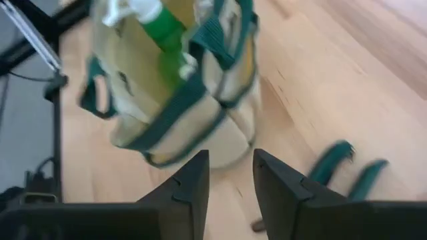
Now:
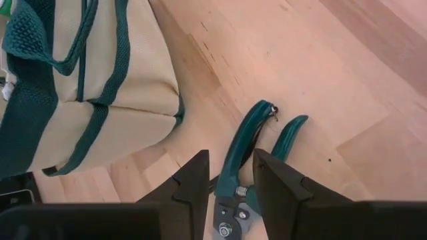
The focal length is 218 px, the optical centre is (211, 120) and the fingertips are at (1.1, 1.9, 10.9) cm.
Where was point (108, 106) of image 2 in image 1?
[227, 110]
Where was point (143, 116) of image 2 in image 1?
[236, 130]
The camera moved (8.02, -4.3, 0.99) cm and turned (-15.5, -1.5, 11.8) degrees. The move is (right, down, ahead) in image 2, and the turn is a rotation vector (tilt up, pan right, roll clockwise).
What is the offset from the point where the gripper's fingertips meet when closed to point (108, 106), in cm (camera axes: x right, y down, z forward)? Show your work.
Same point in image 1: (227, 110)
Lens distortion: small
Corrected for the turn = (227, 110) rotated by (15.5, 1.5, -11.8) degrees = (225, 45)
Shift in x = 225 − 108 = 117 px
Pixels from centre = 225 − 211 = 14 px
Depth = (focal length × move right − pixels from centre × move ahead) ÷ shift = (218 × 8.02 − 14 × 0.99) ÷ 117 = (1748.36 − 13.86) ÷ 117 = 1734.5 ÷ 117 = 14.8 cm
Right of the camera = (x − centre x) × depth ÷ focal length = (108 − 211) × 14.8 ÷ 218 = -7.0 cm
Down from the camera = (y − centre y) × depth ÷ focal length = (106 − 120) × 14.8 ÷ 218 = -1.0 cm
Offset = (right, down, depth) − fingertips = (-7.0, -1.0, 14.8) − (1.1, 1.9, 10.9) = (-8.1, -2.9, 3.9) cm
If I closed now, would that point be between the fingertips? no
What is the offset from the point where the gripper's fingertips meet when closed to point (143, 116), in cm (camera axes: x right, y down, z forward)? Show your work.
Same point in image 1: (236, 130)
Lens distortion: small
Corrected for the turn = (236, 130) rotated by (15.5, 1.5, -11.8) degrees = (238, 64)
Shift in x = 238 − 143 = 95 px
Pixels from centre = 238 − 211 = 27 px
Depth = (focal length × move right − pixels from centre × move ahead) ÷ shift = (218 × 8.02 − 27 × 0.99) ÷ 95 = (1748.36 − 26.73) ÷ 95 = 1721.63 ÷ 95 = 18.1 cm
Right of the camera = (x − centre x) × depth ÷ focal length = (143 − 211) × 18.1 ÷ 218 = -5.6 cm
Down from the camera = (y − centre y) × depth ÷ focal length = (116 − 120) × 18.1 ÷ 218 = -0.3 cm
Offset = (right, down, depth) − fingertips = (-5.6, -0.3, 18.1) − (1.1, 1.9, 10.9) = (-6.7, -2.2, 7.2) cm
If I closed now, would that point be between the fingertips? no
